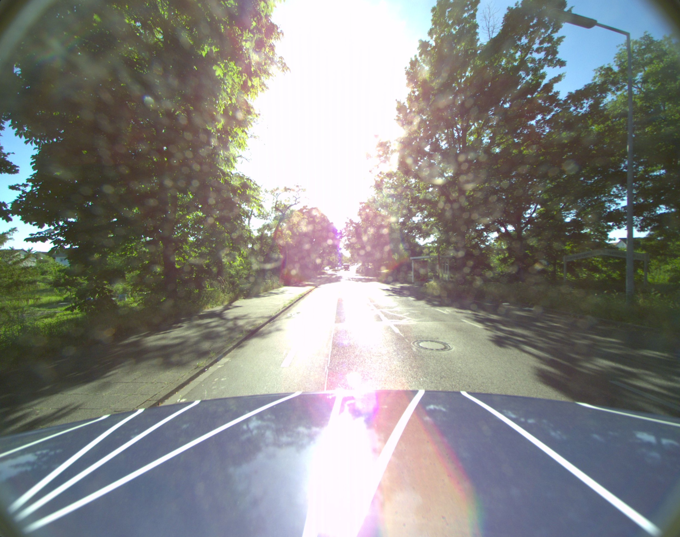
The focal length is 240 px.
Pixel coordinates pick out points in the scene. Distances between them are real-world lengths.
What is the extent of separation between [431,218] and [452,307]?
1951cm

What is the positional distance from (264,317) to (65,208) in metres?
6.32

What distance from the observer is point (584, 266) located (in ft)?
61.1

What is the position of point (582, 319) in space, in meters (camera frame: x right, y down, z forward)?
(6.74, 1.34, 6.67)

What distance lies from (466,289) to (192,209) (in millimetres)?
11828

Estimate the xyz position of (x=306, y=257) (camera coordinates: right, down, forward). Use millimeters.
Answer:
(-6112, -2395, 42219)

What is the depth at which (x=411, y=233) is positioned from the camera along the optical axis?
84.6ft

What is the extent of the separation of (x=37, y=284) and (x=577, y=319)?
17585 mm

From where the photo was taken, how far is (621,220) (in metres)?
10.6

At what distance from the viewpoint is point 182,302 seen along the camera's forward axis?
313 inches

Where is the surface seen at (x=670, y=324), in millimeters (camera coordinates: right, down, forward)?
(7100, 1143, 5152)

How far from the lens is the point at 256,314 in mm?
8661

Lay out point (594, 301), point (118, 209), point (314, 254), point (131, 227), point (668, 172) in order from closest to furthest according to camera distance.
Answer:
point (118, 209)
point (131, 227)
point (594, 301)
point (668, 172)
point (314, 254)

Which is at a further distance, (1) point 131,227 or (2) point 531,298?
(2) point 531,298

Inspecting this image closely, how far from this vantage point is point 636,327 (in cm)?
569

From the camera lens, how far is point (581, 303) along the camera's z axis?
24.1 ft

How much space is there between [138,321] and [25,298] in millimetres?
6977

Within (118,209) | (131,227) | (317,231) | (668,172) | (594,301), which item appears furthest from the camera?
(317,231)

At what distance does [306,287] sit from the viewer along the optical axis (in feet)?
66.5

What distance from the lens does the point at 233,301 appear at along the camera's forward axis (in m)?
11.4

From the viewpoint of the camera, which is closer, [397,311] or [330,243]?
[397,311]

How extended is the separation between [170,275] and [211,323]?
364 centimetres

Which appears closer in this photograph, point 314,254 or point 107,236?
point 107,236
